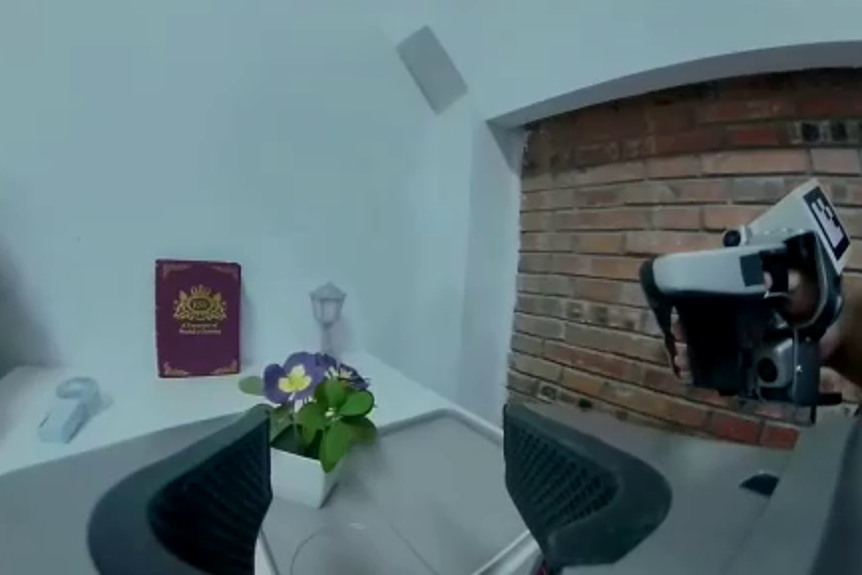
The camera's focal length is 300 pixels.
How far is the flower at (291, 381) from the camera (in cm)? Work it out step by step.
True size ~ 5.1 cm
Edge pixels: (265, 395), (322, 366)
Apparent size = sqrt((322 - 265)**2 + (395 - 366)**2) = 64 px
Distance from the camera = focal length * true size / apparent size = 300 * 5.1 / 64 = 23.9 cm
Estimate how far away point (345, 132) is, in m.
0.70
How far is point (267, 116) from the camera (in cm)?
59.3
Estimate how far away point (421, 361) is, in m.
0.84
